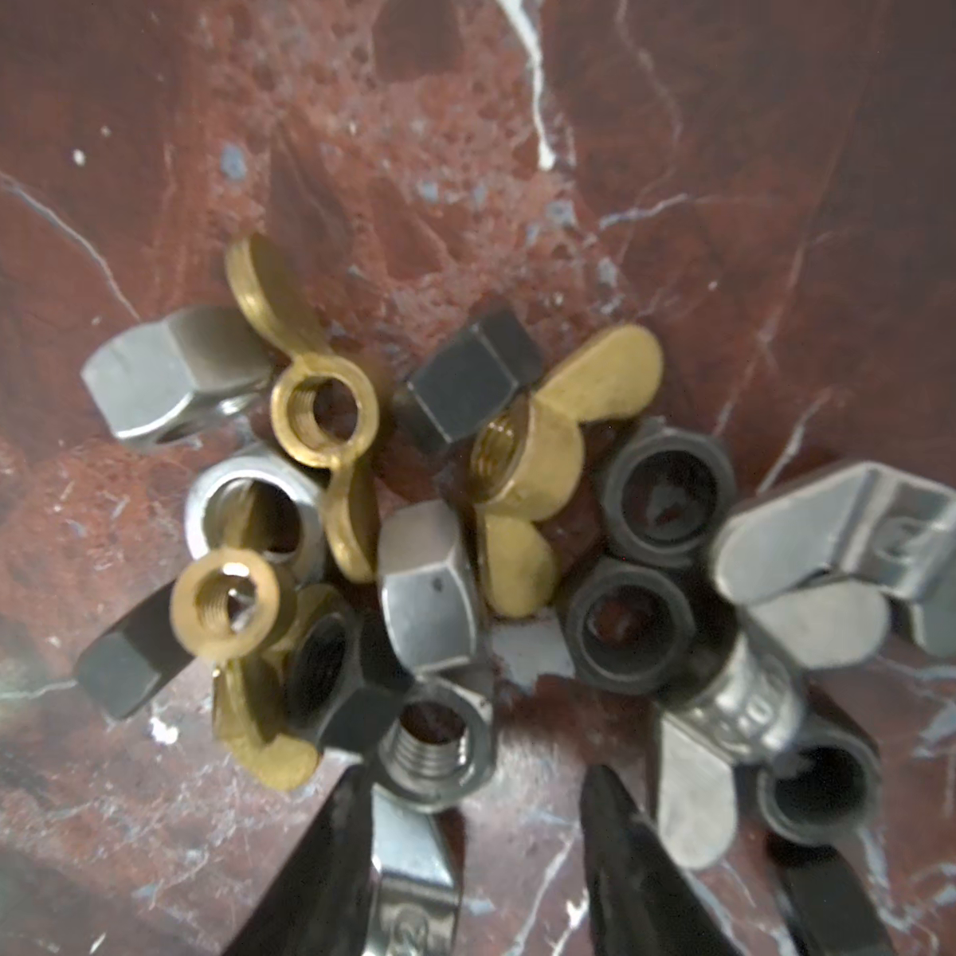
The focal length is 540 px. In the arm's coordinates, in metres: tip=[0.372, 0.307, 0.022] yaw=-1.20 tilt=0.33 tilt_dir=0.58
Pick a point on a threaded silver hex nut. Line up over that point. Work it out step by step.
Threaded silver hex nut: at (434, 745)
Going straight down, the gripper lands at: (480, 784)
Error right in the picture ≈ -0.009 m
Error up in the picture ≈ 0.001 m
Picture right, in the arm's axes = (cos(yaw), sin(yaw)) = (cos(-1.20), sin(-1.20)) = (0.362, -0.932)
Picture up, in the arm's axes = (-sin(yaw), cos(yaw)) = (0.932, 0.362)
Move = error right × picture right + error up × picture up = -0.009 × (0.362, -0.932) + 0.001 × (0.932, 0.362) = (-0.002, 0.009) m
New position = tip + move = (0.372, 0.307) + (-0.002, 0.009) = (0.370, 0.316) m
Length of the move = √((-0.002)² + 0.009²) = 0.009 m
Already lined up (within 0.02 m)? 0.009 < 0.02, so yes
